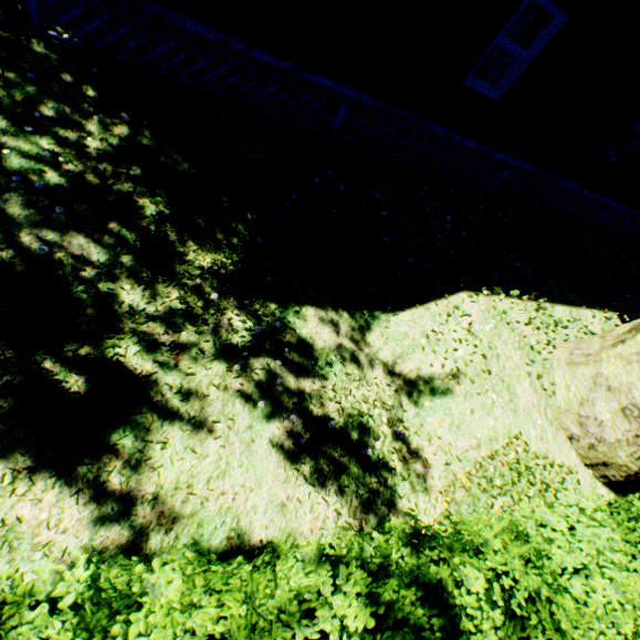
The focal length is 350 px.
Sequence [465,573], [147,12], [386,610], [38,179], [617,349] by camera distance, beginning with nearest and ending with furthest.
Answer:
[386,610] → [465,573] → [38,179] → [147,12] → [617,349]

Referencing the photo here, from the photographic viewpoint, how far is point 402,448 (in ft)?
15.4

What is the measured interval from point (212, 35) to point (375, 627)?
7.49 meters

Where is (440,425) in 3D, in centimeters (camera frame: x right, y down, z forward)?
(171, 149, 496)

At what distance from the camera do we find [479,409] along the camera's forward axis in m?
5.07

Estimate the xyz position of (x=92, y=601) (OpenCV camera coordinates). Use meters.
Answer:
(-1.12, 1.39, 1.76)

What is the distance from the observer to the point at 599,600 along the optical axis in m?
2.80

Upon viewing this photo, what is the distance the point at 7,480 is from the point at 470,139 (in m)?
9.74

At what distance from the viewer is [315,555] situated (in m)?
2.24

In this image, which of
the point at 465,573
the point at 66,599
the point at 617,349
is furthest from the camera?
the point at 617,349

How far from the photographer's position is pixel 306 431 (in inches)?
169

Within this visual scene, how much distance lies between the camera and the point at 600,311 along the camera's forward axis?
8.36m

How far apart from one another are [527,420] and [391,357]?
2.33 metres

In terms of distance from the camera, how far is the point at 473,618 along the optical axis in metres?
2.43

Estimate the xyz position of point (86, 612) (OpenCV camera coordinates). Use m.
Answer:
(-1.19, 1.50, 1.82)

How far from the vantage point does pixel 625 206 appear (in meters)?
11.5

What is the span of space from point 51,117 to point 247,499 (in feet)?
17.8

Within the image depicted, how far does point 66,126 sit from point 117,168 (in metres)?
0.86

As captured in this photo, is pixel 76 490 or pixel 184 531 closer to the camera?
pixel 76 490

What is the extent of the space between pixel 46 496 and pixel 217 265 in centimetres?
299

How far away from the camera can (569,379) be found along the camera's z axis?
604 cm

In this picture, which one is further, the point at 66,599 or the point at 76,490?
the point at 76,490

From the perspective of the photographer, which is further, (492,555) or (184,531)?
(184,531)
